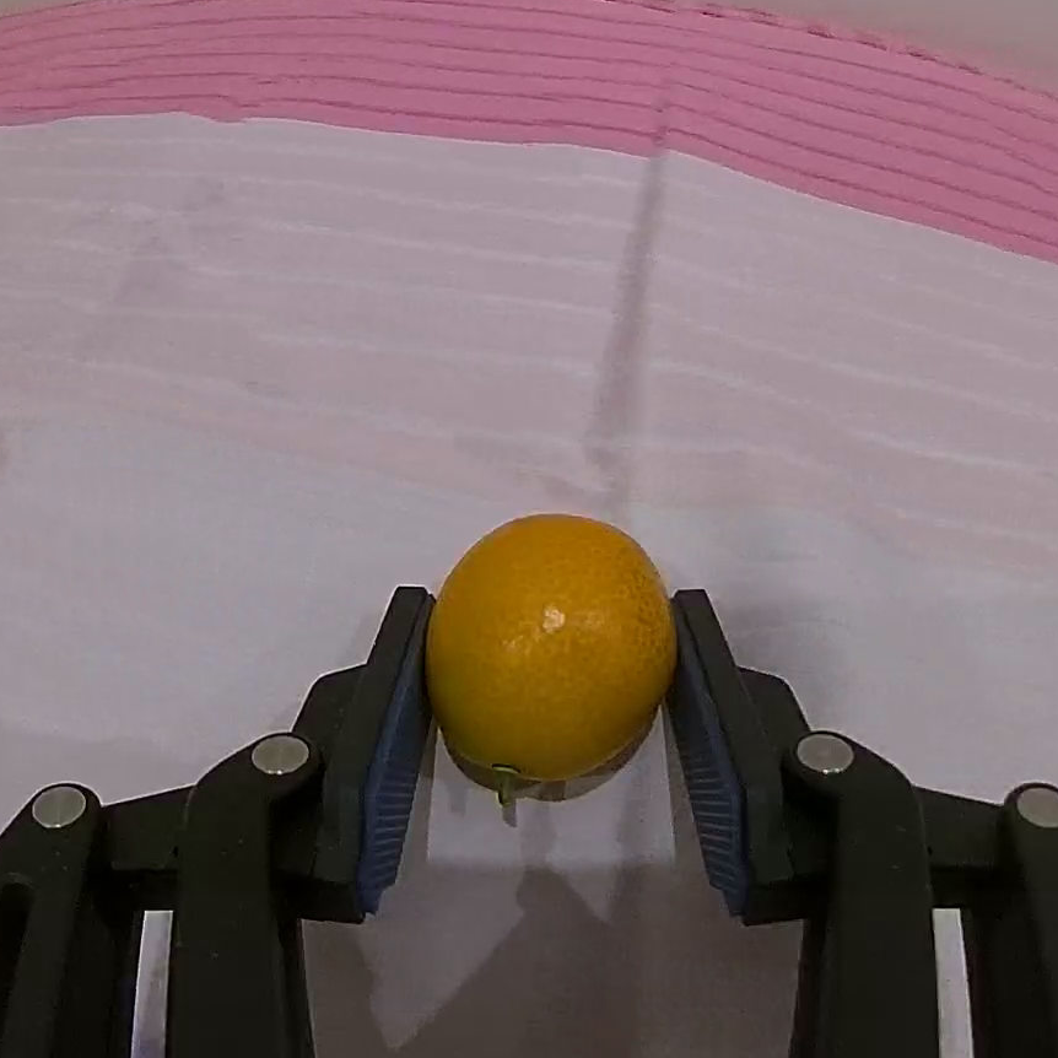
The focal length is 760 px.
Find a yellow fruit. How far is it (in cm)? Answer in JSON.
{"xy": [549, 657], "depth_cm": 9.2}
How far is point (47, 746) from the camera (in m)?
0.103
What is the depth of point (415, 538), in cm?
13.6
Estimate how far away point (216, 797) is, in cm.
6.6
